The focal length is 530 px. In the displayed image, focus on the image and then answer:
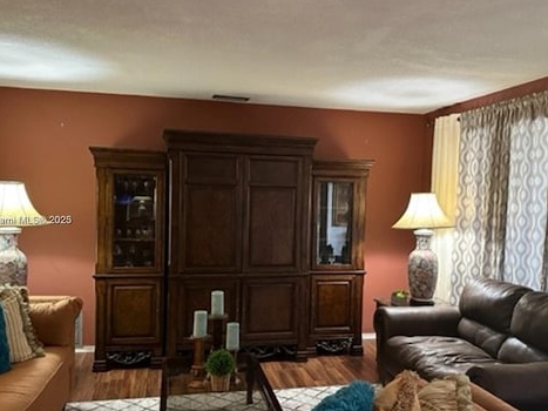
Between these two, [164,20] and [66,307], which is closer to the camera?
[164,20]

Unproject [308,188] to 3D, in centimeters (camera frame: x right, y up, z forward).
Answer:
(31, 15, 475)

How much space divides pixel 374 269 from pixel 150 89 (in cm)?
284

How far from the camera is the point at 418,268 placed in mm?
4537

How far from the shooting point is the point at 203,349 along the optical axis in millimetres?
3304

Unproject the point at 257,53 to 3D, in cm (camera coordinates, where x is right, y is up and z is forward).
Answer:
(-10, 95, 335)

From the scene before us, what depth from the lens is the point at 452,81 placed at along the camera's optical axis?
3968mm

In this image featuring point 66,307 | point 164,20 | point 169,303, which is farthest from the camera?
point 169,303

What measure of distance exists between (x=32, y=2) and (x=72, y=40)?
2.07 ft

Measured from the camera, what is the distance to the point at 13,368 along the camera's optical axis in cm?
297

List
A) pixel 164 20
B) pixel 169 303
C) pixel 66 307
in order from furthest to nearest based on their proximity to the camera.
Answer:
pixel 169 303
pixel 66 307
pixel 164 20

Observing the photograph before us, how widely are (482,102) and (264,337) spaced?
2809 millimetres

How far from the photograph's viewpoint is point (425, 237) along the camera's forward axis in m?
4.68

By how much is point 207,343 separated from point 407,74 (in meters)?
2.34

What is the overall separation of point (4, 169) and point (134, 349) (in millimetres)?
1961

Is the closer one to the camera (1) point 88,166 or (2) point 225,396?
(2) point 225,396

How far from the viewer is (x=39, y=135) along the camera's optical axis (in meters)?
4.83

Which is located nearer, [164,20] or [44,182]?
[164,20]

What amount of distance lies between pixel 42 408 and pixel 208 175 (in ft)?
7.46

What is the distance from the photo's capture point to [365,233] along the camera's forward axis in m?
5.38

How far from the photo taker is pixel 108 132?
4.95 m

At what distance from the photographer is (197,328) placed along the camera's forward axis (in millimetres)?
3185

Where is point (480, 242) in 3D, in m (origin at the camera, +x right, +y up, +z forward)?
(1.76, -0.32, 4.44)
